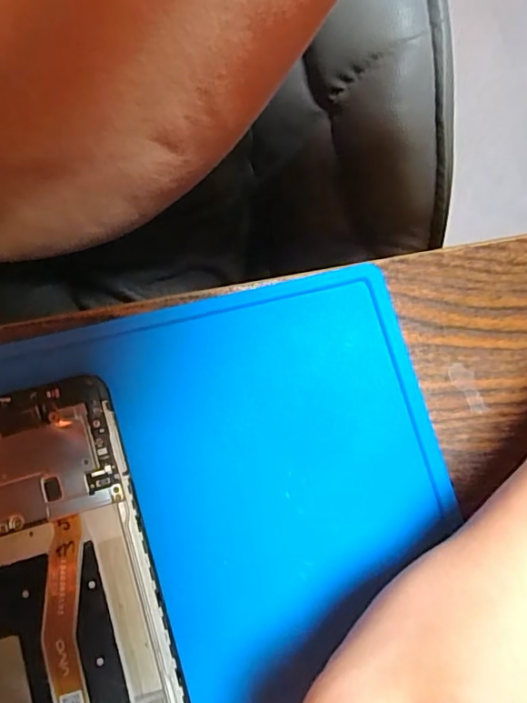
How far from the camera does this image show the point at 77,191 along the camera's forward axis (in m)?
0.320

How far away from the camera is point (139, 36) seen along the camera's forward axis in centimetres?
24.9

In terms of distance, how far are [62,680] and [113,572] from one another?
35 mm

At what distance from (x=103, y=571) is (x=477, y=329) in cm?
15.7

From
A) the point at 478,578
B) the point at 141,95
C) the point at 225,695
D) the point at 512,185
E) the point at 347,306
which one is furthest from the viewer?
the point at 512,185

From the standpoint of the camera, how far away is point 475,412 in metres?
0.197

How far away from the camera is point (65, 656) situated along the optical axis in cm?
15.5

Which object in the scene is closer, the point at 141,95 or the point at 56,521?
the point at 56,521

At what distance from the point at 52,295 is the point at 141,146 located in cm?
15.8

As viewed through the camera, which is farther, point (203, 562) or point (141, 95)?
point (141, 95)

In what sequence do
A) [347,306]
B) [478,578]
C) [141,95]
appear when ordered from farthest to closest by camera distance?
[141,95] > [347,306] > [478,578]

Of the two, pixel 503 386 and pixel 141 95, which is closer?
pixel 503 386

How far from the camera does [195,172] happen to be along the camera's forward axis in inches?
11.89

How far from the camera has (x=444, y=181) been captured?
43.0cm

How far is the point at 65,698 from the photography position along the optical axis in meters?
0.152

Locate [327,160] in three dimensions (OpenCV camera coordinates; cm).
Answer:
(5.1, -16.1, 47.3)

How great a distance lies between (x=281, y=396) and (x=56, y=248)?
24.7 centimetres

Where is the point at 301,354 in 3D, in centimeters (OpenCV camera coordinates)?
(1.3, 0.2, 19.7)

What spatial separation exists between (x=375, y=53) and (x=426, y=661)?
435 mm

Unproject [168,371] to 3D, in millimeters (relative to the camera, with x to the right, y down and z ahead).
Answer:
(-35, 8, 188)

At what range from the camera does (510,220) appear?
1.274 metres

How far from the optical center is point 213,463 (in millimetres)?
183

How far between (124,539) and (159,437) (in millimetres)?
36
